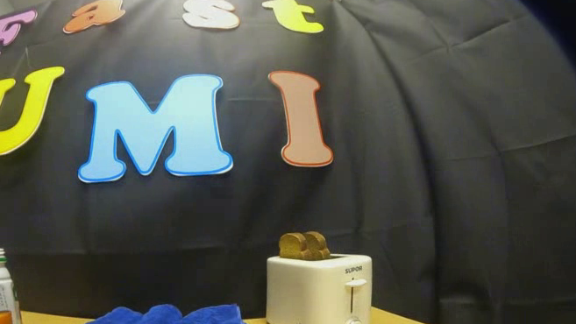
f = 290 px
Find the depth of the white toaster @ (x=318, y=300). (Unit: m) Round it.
0.40 m
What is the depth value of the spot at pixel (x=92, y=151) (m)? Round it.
0.59 m
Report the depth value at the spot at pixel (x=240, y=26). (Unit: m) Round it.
1.00 m
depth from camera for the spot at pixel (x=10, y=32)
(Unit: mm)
556 mm
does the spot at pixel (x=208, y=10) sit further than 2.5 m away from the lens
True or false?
False
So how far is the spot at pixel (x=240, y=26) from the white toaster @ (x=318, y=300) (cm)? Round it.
107 cm
